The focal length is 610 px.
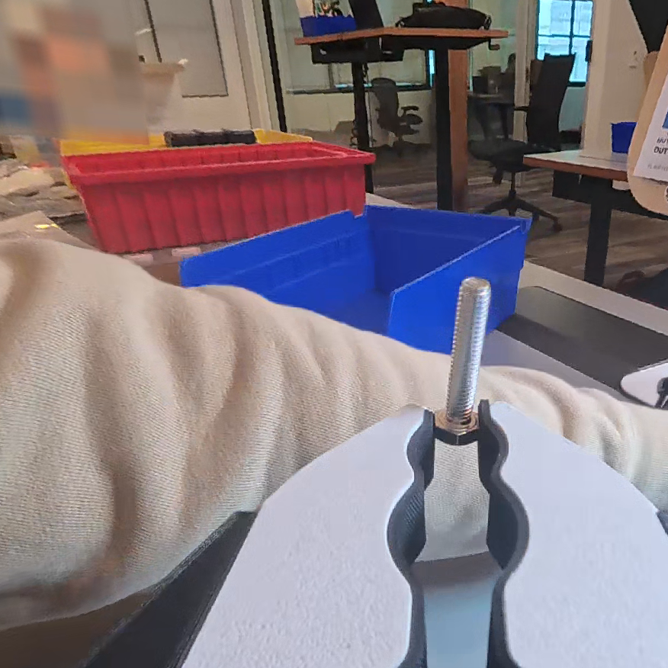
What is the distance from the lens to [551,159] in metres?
2.324

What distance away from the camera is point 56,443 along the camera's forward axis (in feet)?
0.653

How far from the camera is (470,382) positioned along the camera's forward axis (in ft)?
0.392

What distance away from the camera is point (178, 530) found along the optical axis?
210mm

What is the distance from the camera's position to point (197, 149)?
3.853ft

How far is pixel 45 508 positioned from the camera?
0.644ft

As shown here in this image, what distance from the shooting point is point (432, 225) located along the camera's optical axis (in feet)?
2.378

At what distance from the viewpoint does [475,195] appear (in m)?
5.091

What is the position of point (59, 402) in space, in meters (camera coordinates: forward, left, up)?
(0.202, 0.078, -0.023)

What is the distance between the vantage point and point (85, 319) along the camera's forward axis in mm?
215
